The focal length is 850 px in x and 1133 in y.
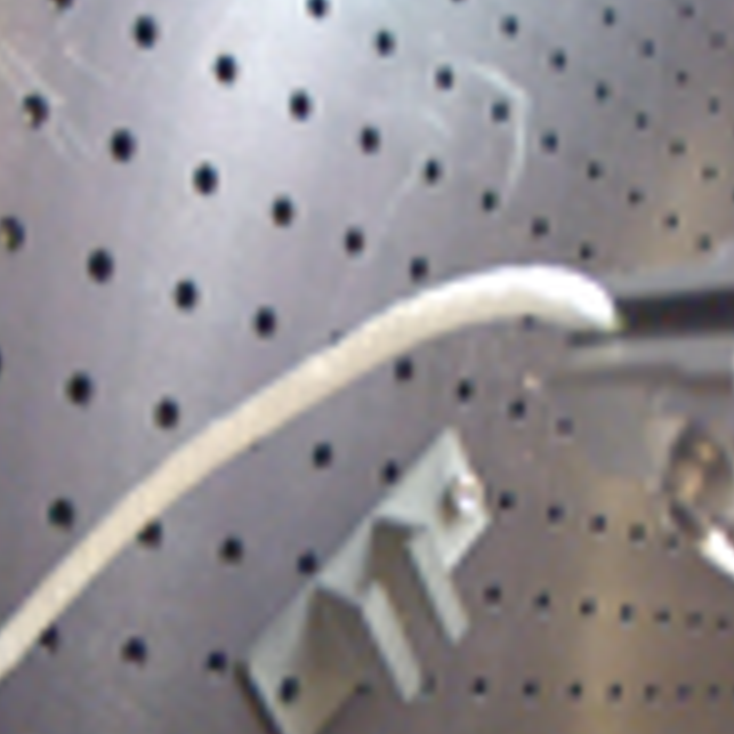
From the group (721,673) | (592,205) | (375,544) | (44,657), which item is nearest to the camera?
(44,657)

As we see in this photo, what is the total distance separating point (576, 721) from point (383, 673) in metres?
0.12

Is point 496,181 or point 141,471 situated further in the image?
point 496,181

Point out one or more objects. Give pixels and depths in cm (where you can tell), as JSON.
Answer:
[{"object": "grey two-prong clip", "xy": [367, 600], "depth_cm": 22.7}, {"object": "cable", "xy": [237, 423]}]

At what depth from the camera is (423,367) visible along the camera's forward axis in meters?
0.27

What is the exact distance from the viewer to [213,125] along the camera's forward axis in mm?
231

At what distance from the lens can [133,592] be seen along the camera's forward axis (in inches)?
8.67

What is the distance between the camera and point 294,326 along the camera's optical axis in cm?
24.6

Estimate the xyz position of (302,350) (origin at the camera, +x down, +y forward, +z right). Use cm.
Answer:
(-0.4, 24.7, -1.9)

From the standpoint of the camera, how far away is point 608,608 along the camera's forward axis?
1.064ft

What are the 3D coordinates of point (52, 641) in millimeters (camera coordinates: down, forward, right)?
(55, 214, -85)

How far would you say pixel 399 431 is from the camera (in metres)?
0.27

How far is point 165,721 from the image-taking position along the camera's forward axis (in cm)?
22.5

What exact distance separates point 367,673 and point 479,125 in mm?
141

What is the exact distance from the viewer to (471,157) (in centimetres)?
28.1

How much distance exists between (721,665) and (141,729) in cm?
27.8

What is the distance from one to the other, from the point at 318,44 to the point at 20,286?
104 millimetres

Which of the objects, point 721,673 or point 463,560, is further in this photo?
point 721,673
